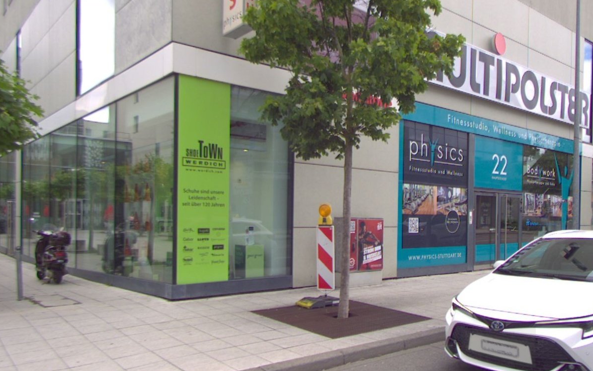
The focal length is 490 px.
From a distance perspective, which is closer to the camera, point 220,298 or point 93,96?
point 220,298

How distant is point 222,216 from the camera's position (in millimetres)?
8829

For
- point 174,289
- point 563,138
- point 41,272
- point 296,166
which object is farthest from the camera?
point 563,138

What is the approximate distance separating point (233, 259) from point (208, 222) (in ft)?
3.69

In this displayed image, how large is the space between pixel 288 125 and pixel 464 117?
7.46m

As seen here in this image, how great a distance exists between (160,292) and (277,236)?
7.94 ft

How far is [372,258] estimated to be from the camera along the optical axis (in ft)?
33.7

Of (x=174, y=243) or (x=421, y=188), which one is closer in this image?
(x=174, y=243)

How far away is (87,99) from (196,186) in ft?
17.1

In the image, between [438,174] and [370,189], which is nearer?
[370,189]

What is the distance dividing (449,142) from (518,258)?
24.6 feet

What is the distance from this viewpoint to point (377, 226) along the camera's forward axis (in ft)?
34.2

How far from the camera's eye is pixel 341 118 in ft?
23.9

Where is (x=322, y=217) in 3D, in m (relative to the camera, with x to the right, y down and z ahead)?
(0.54, 0.64, 10.11)

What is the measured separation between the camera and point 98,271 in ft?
45.2

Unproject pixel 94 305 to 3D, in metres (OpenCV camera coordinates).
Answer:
(-3.09, 1.79, 7.79)

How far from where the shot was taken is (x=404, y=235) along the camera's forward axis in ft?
37.9

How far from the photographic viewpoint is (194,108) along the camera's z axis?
339 inches

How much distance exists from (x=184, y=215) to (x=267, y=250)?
2065mm

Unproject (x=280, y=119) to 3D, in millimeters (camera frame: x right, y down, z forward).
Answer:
(-216, -894, 7160)

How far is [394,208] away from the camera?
446 inches

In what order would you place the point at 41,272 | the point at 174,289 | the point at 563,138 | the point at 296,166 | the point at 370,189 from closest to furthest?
the point at 174,289, the point at 296,166, the point at 370,189, the point at 41,272, the point at 563,138

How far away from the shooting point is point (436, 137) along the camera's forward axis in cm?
1235
